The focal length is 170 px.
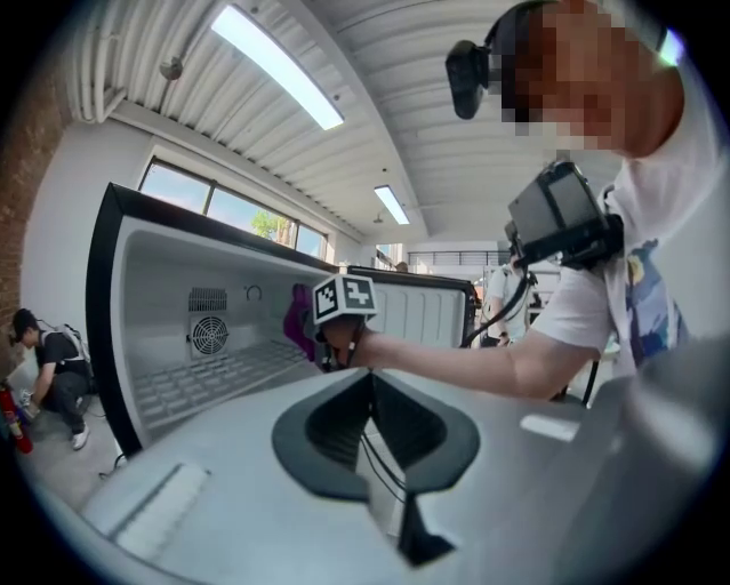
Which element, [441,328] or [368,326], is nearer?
[368,326]

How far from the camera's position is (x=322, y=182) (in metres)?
2.291

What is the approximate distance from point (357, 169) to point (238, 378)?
250.0 centimetres

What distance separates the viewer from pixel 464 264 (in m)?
3.623

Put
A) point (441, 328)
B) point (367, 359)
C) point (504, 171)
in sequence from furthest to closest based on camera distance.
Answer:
point (504, 171), point (441, 328), point (367, 359)

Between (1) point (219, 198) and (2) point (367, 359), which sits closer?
(2) point (367, 359)

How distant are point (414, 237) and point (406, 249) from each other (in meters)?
0.363

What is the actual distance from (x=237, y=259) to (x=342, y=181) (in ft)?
8.576

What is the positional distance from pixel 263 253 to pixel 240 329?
0.259 m

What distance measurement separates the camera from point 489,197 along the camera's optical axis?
6.879 ft

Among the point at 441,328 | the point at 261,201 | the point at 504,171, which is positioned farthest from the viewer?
the point at 261,201

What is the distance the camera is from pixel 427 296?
0.442 m

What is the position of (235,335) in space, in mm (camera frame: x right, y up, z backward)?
(-286, -97, -325)

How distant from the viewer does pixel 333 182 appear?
2288mm

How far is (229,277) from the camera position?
31.0 cm

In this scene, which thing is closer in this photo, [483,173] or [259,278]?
[259,278]

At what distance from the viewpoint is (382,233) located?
168.67 inches

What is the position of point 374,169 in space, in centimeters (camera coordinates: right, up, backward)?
(11.9, 161.7, -195.8)

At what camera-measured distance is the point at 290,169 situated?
195.8cm

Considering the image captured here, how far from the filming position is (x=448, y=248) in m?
3.742

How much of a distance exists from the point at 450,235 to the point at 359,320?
13.035 ft

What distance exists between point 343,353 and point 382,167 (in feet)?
7.827

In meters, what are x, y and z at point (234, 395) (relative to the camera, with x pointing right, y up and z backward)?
(-0.172, -0.139, -0.178)
